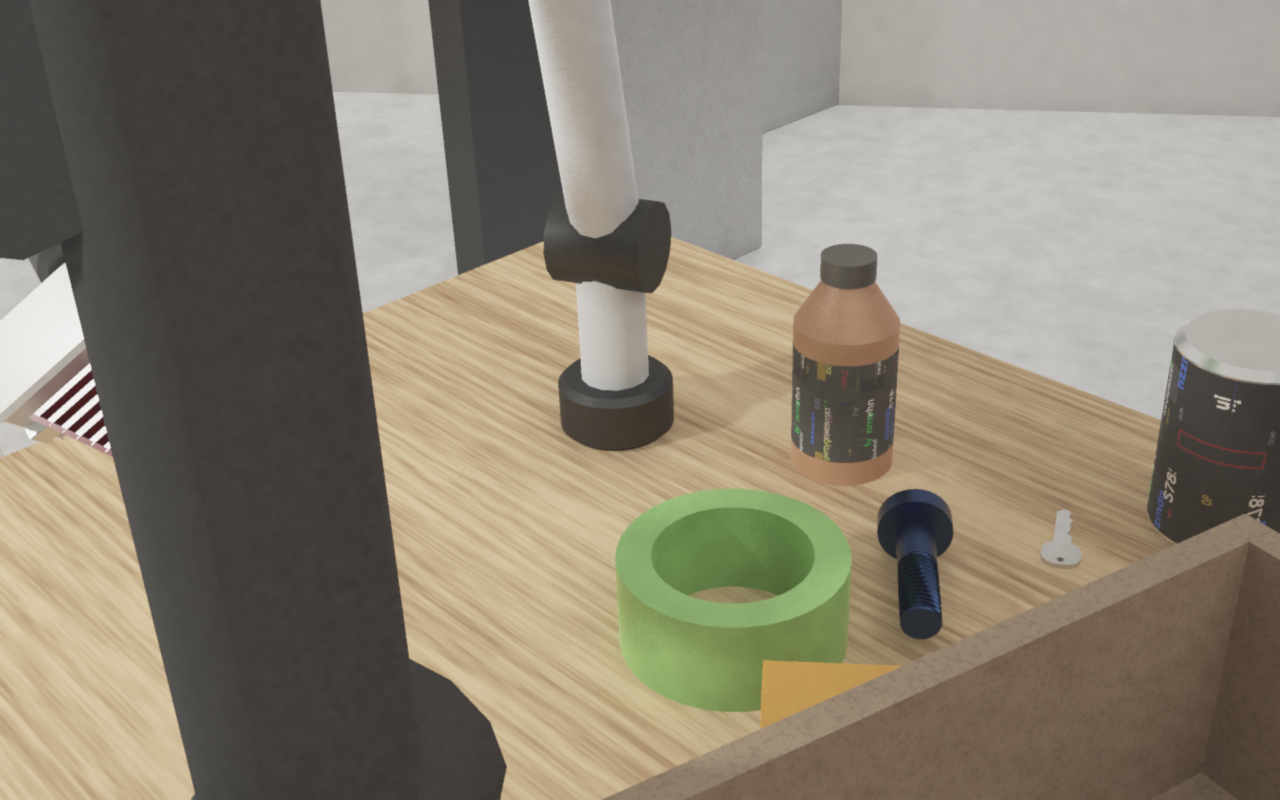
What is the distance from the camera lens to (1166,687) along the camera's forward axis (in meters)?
0.560

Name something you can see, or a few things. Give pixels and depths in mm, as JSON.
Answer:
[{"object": "bottle", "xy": [844, 372], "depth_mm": 770}]

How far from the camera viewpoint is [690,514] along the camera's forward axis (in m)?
0.702

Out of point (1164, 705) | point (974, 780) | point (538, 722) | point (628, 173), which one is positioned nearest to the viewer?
point (974, 780)

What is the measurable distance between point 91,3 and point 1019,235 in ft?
8.142

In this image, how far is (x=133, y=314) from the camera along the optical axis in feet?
0.988

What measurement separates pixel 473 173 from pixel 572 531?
1.130 metres

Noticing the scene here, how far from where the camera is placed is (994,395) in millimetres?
887

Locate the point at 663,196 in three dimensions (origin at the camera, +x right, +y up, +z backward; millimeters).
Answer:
(38, 333, -2375)

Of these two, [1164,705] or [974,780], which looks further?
[1164,705]

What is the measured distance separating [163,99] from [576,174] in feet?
1.620

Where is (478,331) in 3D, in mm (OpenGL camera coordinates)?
(-110, 47, -988)

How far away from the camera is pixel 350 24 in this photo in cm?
340.6

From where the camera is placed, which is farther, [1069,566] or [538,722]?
[1069,566]

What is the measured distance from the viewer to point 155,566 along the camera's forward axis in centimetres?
34.0

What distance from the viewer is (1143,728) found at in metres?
0.564

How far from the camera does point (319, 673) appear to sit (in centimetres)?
35.3

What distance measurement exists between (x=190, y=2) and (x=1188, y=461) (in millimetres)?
579
